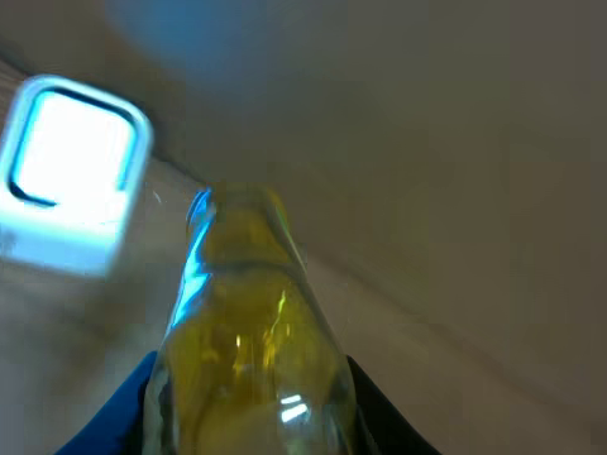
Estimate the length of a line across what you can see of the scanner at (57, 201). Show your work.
Physical size ≈ 14.0 cm
Endpoints: (36, 266), (94, 87)
Size in pixels = √((94 − 36)² + (266 − 87)²) = 188 px
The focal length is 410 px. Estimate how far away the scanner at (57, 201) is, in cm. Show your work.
Depth = focal length × physical size ÷ size in pixels = 410 × 14.0 ÷ 188 = 30.5 cm
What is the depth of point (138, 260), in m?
0.353
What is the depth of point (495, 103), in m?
0.230
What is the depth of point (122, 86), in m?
0.345
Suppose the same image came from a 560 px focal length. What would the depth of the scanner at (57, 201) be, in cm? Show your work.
Depth = focal length × physical size ÷ size in pixels = 560 × 14.0 ÷ 188 = 41.7 cm
